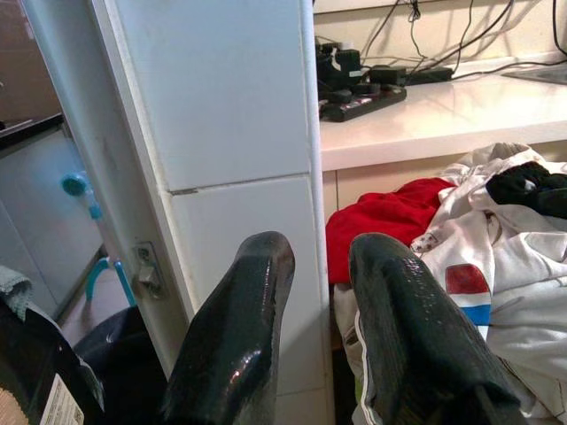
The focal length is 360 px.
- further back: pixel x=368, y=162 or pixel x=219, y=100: Pixel x=368, y=162.
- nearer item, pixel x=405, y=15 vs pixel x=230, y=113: Pixel x=230, y=113.
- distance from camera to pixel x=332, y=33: 89.6 centimetres.
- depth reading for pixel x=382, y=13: 88.6 centimetres.
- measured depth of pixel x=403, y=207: 43.1 centimetres.
